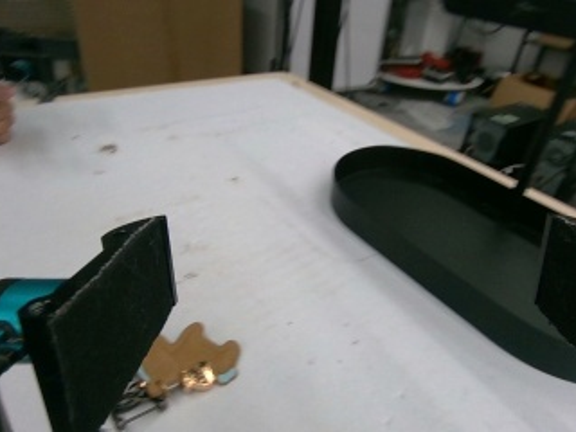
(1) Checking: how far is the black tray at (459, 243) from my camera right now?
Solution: about 33.7 cm
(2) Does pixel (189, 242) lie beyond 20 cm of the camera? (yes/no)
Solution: yes
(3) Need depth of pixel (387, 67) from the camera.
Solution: about 278.5 cm
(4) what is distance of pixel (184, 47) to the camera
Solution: about 182.1 cm
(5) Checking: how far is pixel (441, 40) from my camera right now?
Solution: about 293.0 cm
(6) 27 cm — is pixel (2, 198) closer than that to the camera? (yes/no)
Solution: no
